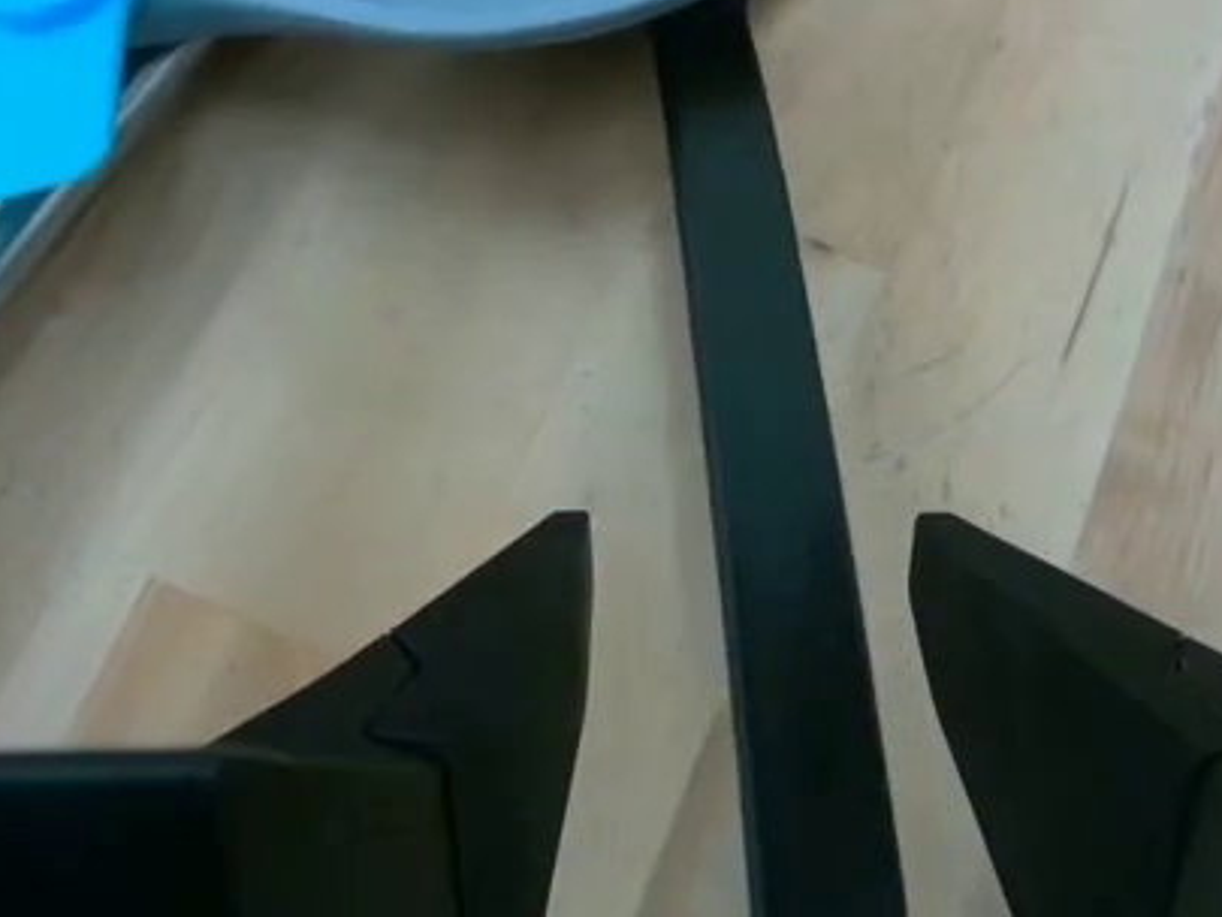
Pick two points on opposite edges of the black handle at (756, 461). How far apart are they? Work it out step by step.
Physical span ≈ 1.8 cm
Opposite edges: (706, 467), (832, 453)
Span in pixels = √((832 − 706)² + (467 − 453)²) = 127 px
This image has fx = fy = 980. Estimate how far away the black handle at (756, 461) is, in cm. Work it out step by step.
Distance from the camera = focal length × physical span / span in pixels = 980 × 1.8 / 127 = 13.9 cm
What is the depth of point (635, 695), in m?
0.15
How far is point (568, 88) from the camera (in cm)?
17.1
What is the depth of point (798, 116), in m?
0.17
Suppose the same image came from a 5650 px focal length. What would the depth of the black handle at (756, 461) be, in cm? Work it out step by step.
Distance from the camera = focal length × physical span / span in pixels = 5650 × 1.8 / 127 = 80.1 cm
